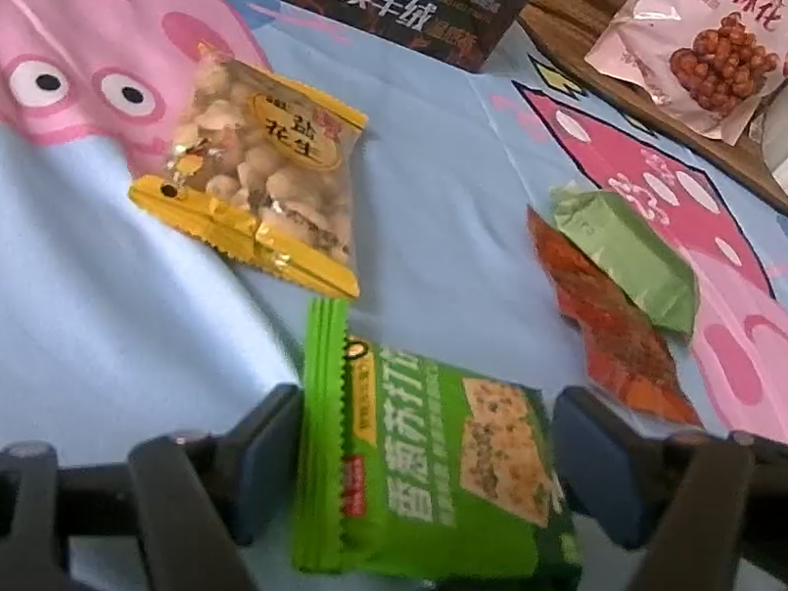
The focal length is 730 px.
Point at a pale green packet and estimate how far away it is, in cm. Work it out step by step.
Position in the image: (622, 248)
Edge pixels: (562, 186), (694, 318)
Apparent size = sqrt((694 - 562)^2 + (318 - 186)^2) = 187 px
Physical size: about 7.8 cm
Distance from the camera = focal length * physical size / apparent size = 730 * 7.8 / 187 = 30.4 cm
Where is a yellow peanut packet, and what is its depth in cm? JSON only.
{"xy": [259, 169], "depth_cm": 18.8}
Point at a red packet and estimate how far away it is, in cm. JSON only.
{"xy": [612, 345], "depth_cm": 24.3}
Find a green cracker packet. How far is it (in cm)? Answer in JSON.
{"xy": [426, 443], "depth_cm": 14.9}
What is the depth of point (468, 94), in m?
0.359
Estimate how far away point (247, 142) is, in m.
0.190
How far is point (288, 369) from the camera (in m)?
0.163
